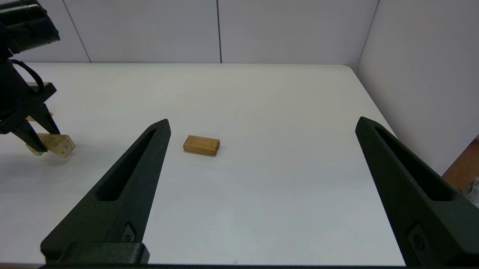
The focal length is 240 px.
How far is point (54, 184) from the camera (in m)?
0.37
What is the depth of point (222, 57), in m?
0.68
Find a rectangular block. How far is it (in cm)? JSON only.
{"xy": [198, 145], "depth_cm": 41.3}
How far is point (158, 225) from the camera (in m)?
0.31
